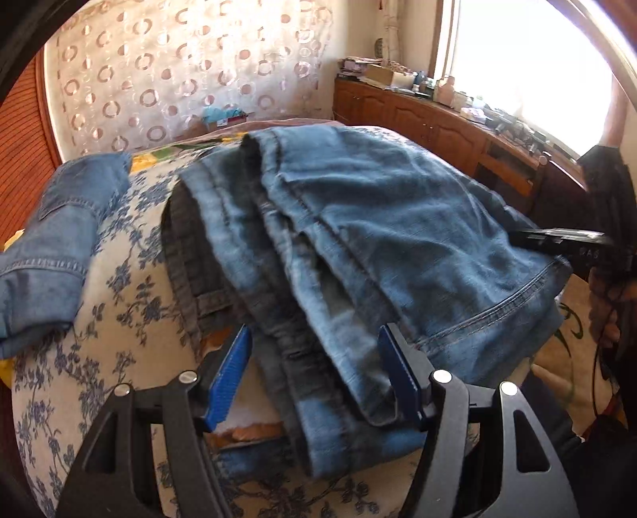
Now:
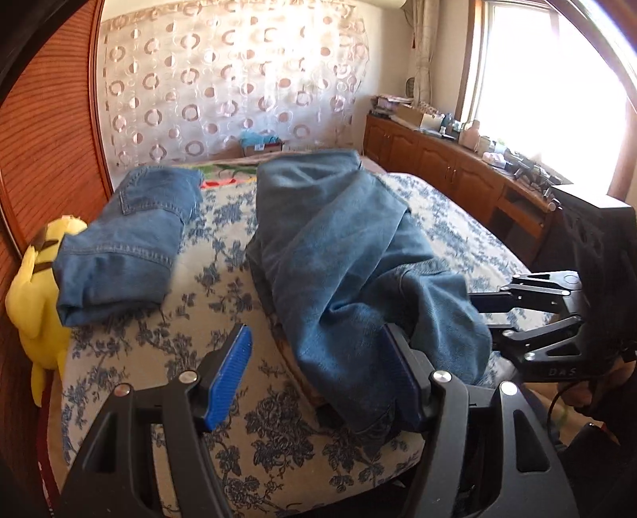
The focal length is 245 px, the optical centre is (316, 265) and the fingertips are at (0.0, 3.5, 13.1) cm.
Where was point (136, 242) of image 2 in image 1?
[41, 252]
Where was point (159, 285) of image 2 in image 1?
[66, 300]
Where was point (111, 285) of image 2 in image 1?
[21, 308]
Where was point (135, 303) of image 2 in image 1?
[45, 325]
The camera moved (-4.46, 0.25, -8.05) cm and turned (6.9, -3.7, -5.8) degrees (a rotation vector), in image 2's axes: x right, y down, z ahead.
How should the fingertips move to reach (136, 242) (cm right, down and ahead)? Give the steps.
In image 1: (41, 252)
Lens distortion: too large to triangulate
Estimated depth ≈ 20.4 cm
Right of the camera ≈ -18.7 cm
Down from the camera ≈ -2.3 cm
From the fingertips = (right, down, depth) − fingertips = (-18.7, -2.3, 20.4) − (0.0, 3.5, 13.1) = (-18.7, -5.8, 7.3) cm
Would closing now pinch that exact spot? no
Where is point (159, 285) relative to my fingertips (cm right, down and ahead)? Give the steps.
In image 1: (66, 300)
Lens distortion: too large to triangulate
Estimated depth ≈ 21.2 cm
Right of the camera ≈ -16.0 cm
Down from the camera ≈ 2.1 cm
From the fingertips = (right, down, depth) − fingertips = (-16.0, 2.1, 21.2) − (0.0, 3.5, 13.1) = (-16.0, -1.4, 8.1) cm
Would closing now pinch that exact spot? no
